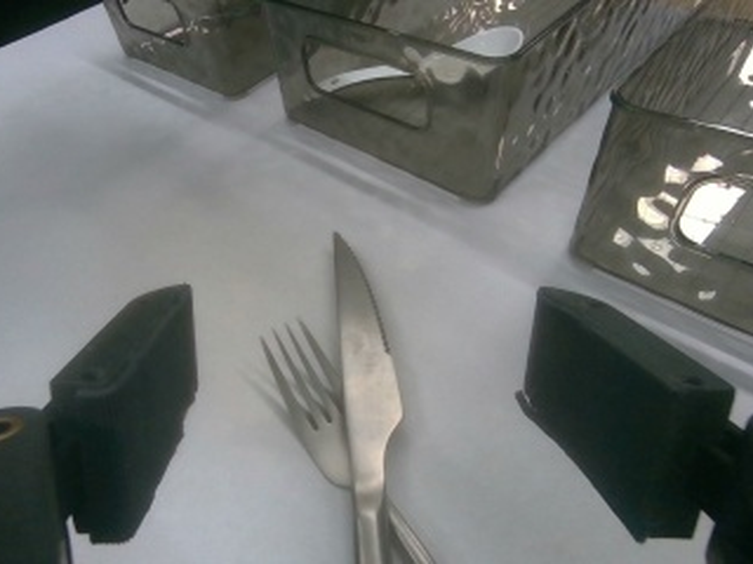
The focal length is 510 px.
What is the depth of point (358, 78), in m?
0.280
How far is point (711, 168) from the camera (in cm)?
16.2
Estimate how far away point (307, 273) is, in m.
0.242
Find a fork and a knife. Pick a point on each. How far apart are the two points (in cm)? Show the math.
Fork: pixel (314, 405), depth: about 19.3 cm
Knife: pixel (372, 403), depth: about 18.1 cm
Difference in the image plane: about 2.1 cm
Depth difference = 19.3 - 18.1 = 1.2 cm
Distance = sqrt(difference in the image plane^2 + depth difference^2) = sqrt(2.1^2 + 1.2^2) = 2.4 cm
